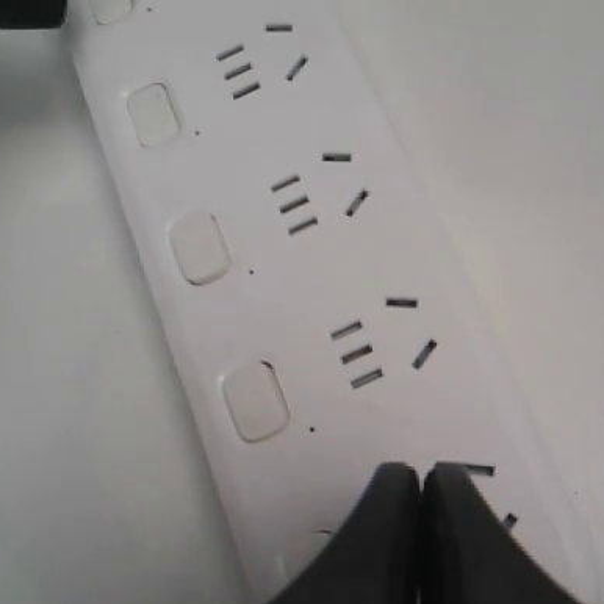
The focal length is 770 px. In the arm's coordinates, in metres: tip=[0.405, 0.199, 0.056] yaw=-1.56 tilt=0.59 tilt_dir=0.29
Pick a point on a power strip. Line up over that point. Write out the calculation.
Power strip: at (329, 337)
Where the gripper would land: (463, 540)
Error right in the picture ≈ -0.029 m
Error up in the picture ≈ 0.046 m
Picture right, in the arm's axes = (cos(yaw), sin(yaw)) = (cos(-1.56), sin(-1.56)) = (0.011, -1.000)
Picture up, in the arm's axes = (-sin(yaw), cos(yaw)) = (1.000, 0.011)
Move = error right × picture right + error up × picture up = -0.029 × (0.011, -1.000) + 0.046 × (1.000, 0.011) = (0.046, 0.030) m
New position = tip + move = (0.405, 0.199) + (0.046, 0.030) = (0.451, 0.229) m
Length of the move = √(0.046² + 0.030²) = 0.055 m
Already lined up (within 0.02 m)? 0.055 ≥ 0.02, so no
